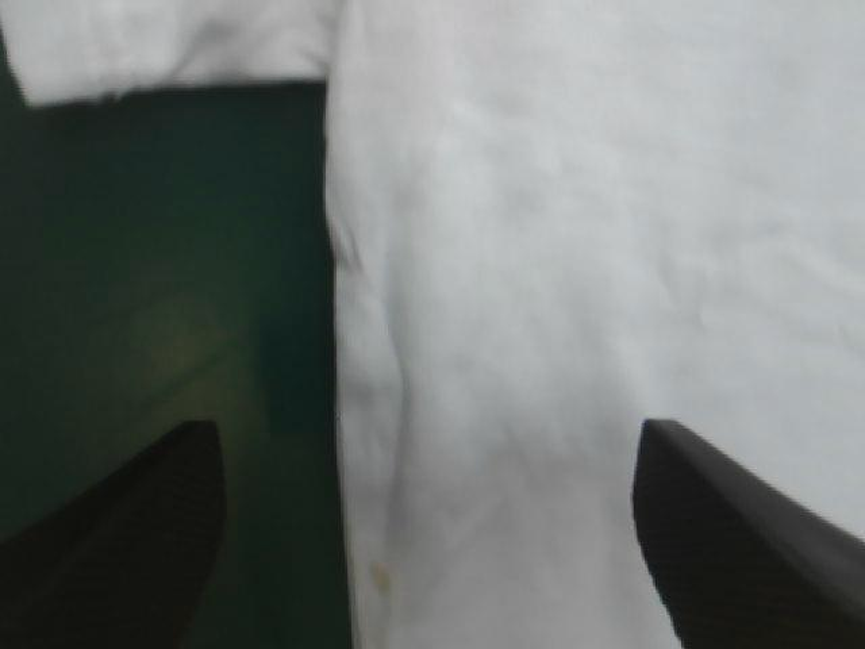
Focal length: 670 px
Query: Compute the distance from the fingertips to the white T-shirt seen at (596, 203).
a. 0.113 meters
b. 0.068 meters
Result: b
